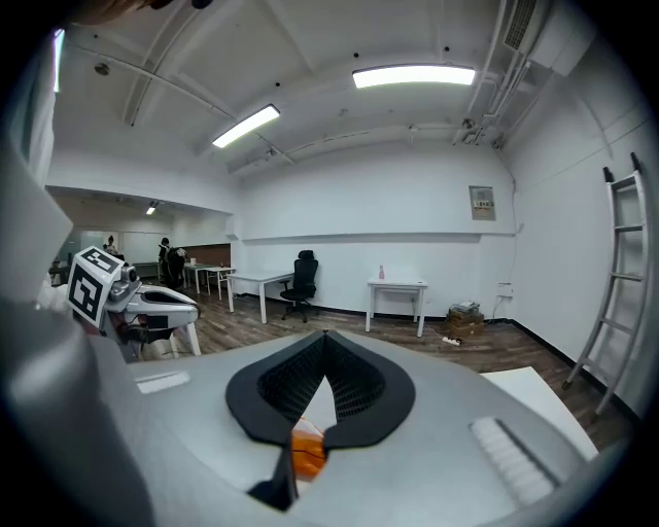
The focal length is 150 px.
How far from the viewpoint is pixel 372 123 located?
170.5 cm

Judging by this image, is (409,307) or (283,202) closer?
(409,307)

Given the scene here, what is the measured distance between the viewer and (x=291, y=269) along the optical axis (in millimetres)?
2851

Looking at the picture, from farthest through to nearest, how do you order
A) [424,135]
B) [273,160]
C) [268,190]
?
1. [268,190]
2. [273,160]
3. [424,135]

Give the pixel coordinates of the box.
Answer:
[308,452]

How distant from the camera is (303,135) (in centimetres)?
207.7

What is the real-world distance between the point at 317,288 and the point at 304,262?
1.679 ft

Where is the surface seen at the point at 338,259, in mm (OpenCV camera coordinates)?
(110, -28, 2509)

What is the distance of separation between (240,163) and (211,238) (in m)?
2.293

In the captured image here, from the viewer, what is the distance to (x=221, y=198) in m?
2.712

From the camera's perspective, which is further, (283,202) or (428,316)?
(283,202)

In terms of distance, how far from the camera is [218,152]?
2.210 metres

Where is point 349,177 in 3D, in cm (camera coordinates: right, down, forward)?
(28.4, -132.9, 225.2)

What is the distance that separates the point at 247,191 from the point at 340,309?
126.16 inches

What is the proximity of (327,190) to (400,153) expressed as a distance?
127.0 centimetres

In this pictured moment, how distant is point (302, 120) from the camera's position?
1.763 metres

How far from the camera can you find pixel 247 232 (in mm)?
3136

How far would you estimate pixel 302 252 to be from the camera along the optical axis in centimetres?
267.9
